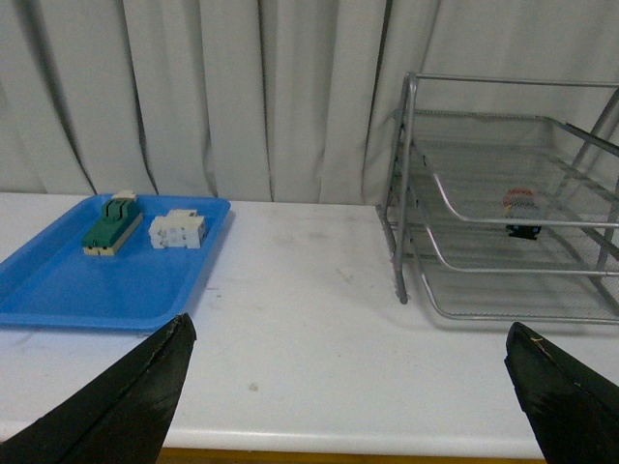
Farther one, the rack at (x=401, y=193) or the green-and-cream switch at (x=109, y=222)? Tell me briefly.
The green-and-cream switch is the more distant one.
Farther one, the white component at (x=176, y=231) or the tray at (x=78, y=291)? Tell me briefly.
The white component is the more distant one.
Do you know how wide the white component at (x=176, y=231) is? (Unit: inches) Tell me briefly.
Close to 3.4 inches.
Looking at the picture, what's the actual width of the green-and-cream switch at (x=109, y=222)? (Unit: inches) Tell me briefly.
It measures about 2.3 inches.
